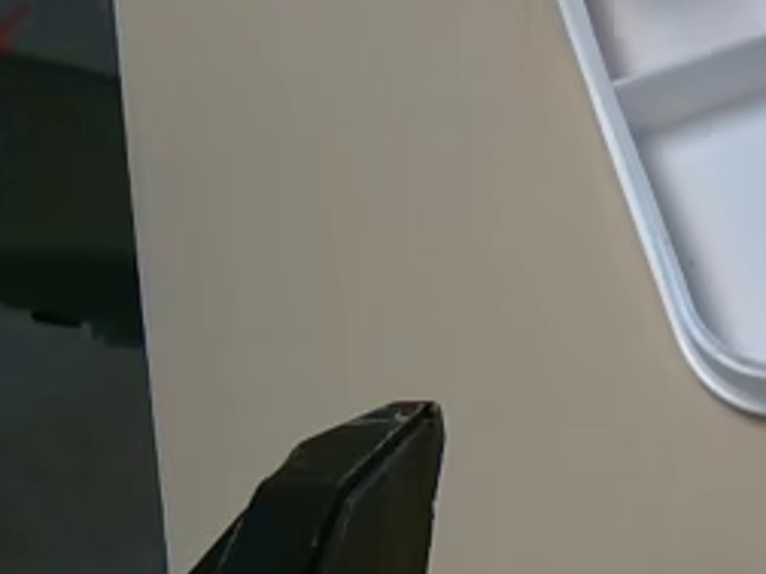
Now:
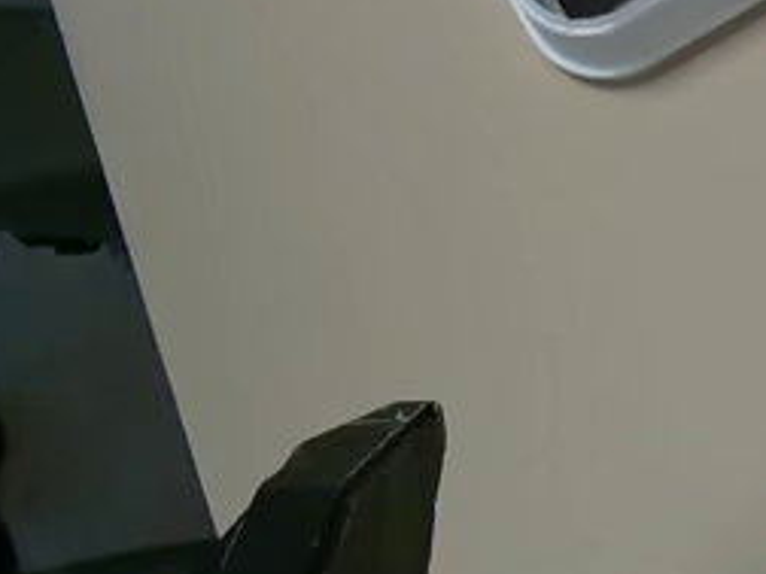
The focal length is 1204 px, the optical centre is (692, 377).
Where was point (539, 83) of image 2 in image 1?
[677, 398]
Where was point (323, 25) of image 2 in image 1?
[437, 266]
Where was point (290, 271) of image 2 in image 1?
hidden
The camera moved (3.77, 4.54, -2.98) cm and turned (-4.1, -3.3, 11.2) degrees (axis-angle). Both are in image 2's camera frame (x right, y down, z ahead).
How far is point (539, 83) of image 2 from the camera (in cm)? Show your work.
Same point in image 1: (677, 398)
Lens distortion: small
Corrected for the turn = (677, 398) rotated by (4.1, 3.3, -11.2) degrees = (742, 308)
Shift in y = 308 − 83 = 225 px
Pixels from centre = 308 − 377 = -69 px
Depth = (focal length × move down − pixels from centre × move ahead) ÷ shift = (1204 × 4.54 − (-69) × (-2.98)) ÷ 225 = (5466.16 − 205.62) ÷ 225 = 5260.54 ÷ 225 = 23.4 cm
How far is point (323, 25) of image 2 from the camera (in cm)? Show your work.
Same point in image 1: (437, 266)
Lens distortion: small
Corrected for the turn = (437, 266) rotated by (4.1, 3.3, -11.2) degrees = (482, 226)
Shift in y = 226 − 25 = 201 px
Pixels from centre = 226 − 377 = -151 px
Depth = (focal length × move down − pixels from centre × move ahead) ÷ shift = (1204 × 4.54 − (-151) × (-2.98)) ÷ 201 = (5466.16 − 449.98) ÷ 201 = 5016.18 ÷ 201 = 25.0 cm
